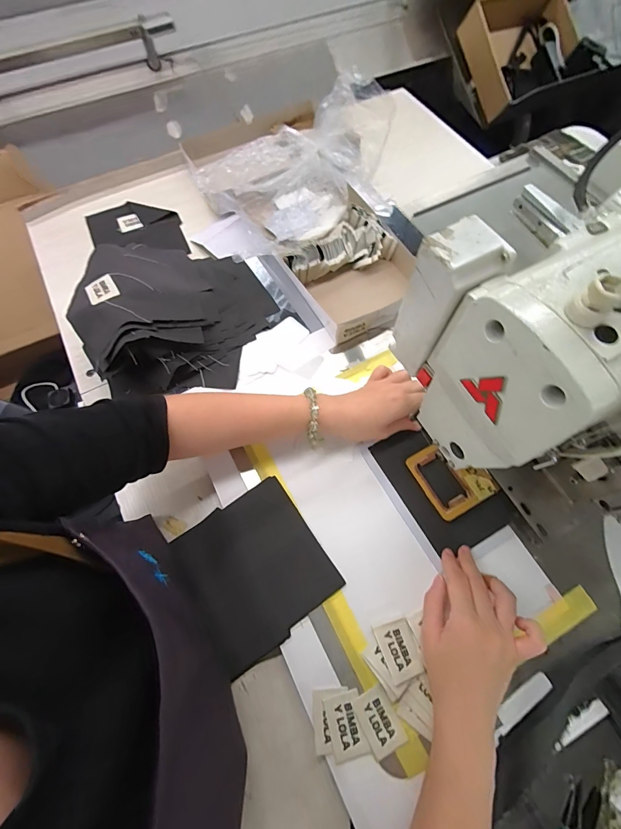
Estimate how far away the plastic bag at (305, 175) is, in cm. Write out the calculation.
Endpoints: (212, 209), (394, 104)
Real size ≈ 32.1 cm
Size in the image = sqrt((394 - 212)^2 + (209 - 104)^2) = 210 px
Focal length ≈ 360 px
Distance from the camera = focal length * real size / size in the image = 360 * 32.1 / 210 = 55.0 cm
